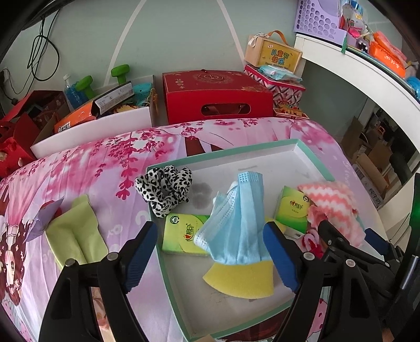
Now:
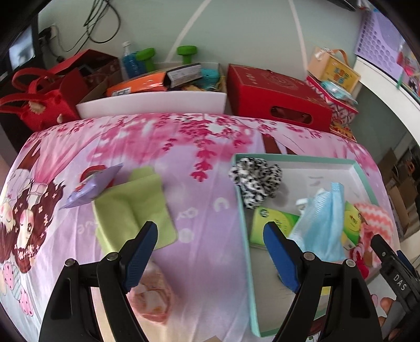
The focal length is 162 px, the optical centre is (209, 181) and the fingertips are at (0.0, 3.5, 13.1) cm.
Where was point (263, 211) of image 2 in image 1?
[174, 217]
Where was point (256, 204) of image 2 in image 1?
[162, 213]
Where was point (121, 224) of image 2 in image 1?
[67, 249]
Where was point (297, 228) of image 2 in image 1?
[200, 231]
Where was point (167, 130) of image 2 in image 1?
[99, 156]
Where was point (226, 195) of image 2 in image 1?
[146, 208]
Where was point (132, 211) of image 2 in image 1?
[74, 236]
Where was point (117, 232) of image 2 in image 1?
[66, 256]
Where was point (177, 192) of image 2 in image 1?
[106, 213]
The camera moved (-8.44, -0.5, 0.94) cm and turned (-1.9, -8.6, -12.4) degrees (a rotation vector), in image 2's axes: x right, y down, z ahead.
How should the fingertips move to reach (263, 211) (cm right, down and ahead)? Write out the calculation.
In image 1: (174, 217)
Lens distortion: too large to triangulate
Depth by eye ≈ 17.9 cm
Right of the camera ≈ 6.3 cm
Down from the camera ≈ 3.5 cm
Offset = (right, down, depth) - fingertips = (6.3, 3.5, 17.9) - (0.0, 3.5, 13.1) = (6.3, 0.0, 4.8) cm
Would the fingertips close on that exact spot? no
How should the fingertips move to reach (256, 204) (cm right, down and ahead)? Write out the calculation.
In image 1: (162, 213)
Lens distortion: small
With the camera's turn undone = (162, 213) rotated by (1.9, 8.6, 12.4) degrees = (183, 199)
Shift in x = 183 - 256 = -73 px
Pixels from centre = 183 - 209 = -26 px
Depth = (focal length * move right - pixels from centre * move ahead) / shift = (162 * (-8.44) - (-26) * 0.94) / (-73) = (-1367.28 - (-24.44)) / (-73) = -1342.84 / (-73) = 18.4 cm
Right of the camera ≈ 5.6 cm
Down from the camera ≈ 2.8 cm
Offset = (right, down, depth) - fingertips = (5.6, 2.8, 18.4) - (0.0, 3.5, 13.1) = (5.6, -0.7, 5.3) cm
Would the fingertips close on that exact spot? no
